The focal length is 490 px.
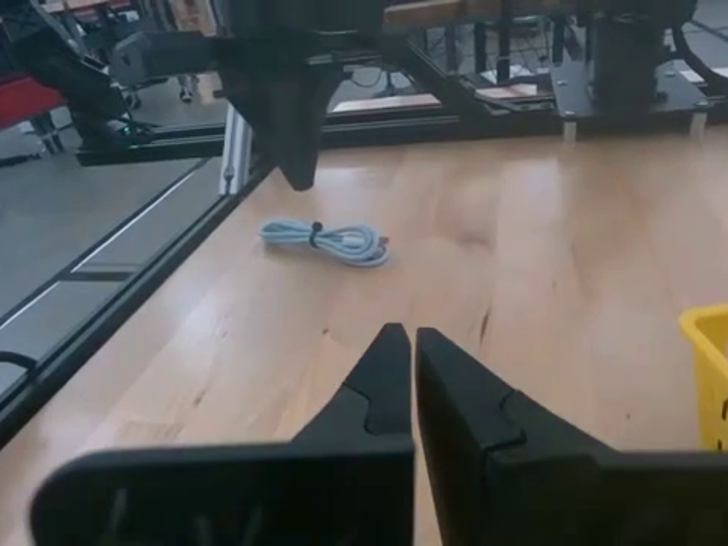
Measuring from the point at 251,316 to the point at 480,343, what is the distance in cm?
14.0

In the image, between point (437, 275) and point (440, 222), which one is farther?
point (440, 222)

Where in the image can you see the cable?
[325,238]

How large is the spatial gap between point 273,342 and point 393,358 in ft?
0.669

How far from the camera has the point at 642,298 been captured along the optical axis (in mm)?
257

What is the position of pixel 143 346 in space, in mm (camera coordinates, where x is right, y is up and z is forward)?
(-132, -44, 298)

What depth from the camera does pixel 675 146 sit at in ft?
1.326

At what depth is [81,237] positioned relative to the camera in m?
2.474

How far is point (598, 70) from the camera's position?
45.3 cm

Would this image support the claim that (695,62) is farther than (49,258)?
No

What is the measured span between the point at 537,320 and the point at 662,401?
0.070 metres

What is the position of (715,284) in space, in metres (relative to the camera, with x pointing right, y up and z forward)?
(0.188, -0.006, 0.256)

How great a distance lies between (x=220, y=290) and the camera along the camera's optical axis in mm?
336

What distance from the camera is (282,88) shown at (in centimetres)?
29.1

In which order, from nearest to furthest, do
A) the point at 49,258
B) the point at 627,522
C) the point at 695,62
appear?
the point at 627,522 → the point at 695,62 → the point at 49,258

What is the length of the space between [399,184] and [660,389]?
0.277 m

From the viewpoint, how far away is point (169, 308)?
0.329 metres

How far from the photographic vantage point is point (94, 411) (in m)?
0.257
